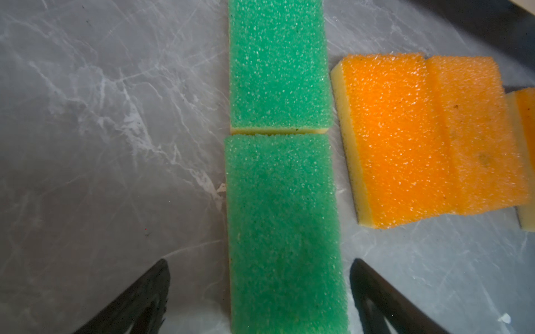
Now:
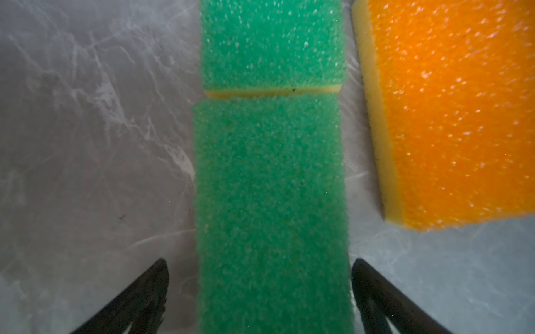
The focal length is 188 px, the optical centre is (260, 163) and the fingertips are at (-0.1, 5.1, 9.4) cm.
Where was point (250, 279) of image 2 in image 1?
[272, 274]
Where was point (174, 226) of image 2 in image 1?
[198, 239]
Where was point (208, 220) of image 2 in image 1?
[239, 229]
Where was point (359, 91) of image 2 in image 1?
[337, 131]
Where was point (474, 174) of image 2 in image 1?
[411, 190]
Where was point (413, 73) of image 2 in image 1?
[373, 124]
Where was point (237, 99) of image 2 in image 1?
[259, 135]
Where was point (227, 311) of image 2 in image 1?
[256, 303]
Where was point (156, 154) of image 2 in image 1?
[182, 177]
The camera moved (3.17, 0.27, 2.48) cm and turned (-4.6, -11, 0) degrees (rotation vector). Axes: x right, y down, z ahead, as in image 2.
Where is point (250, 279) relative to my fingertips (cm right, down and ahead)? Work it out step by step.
Same point in image 1: (272, 274)
Lens distortion: small
Corrected for the turn = (272, 274) rotated by (4.6, 11, 0) degrees = (308, 257)
Disparity in x = 308 - 250 = 58 px
Pixels from centre = 308 - 260 = 48 px
Depth = (focal length * move right - pixels from centre * move ahead) / disparity = (188 * 3.17 - 48 * 2.48) / 58 = (595.96 - 119.04) / 58 = 476.92 / 58 = 8.2 cm
Right of the camera: about -0.4 cm
Down from the camera: about 4.7 cm
Offset = (right, down, depth) - fingertips = (-0.4, 4.7, 8.2) - (-0.1, 5.1, 9.4) = (-0.3, -0.4, -1.2) cm
Would the fingertips close on that exact spot? yes
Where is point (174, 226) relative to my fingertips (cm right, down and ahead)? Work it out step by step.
Same point in image 1: (198, 239)
Lens distortion: small
Corrected for the turn = (198, 239) rotated by (4.6, 11, 0) degrees = (237, 219)
Disparity in x = 237 - 174 = 63 px
Pixels from centre = 237 - 260 = -23 px
Depth = (focal length * move right - pixels from centre * move ahead) / disparity = (188 * 3.17 - (-23) * 2.48) / 63 = (595.96 - (-57.04)) / 63 = 653 / 63 = 10.4 cm
Right of the camera: about -4.8 cm
Down from the camera: about 3.3 cm
Offset = (right, down, depth) - fingertips = (-4.8, 3.3, 10.4) - (-0.1, 5.1, 9.4) = (-4.7, -1.8, 1.0) cm
Would the fingertips close on that exact spot? no
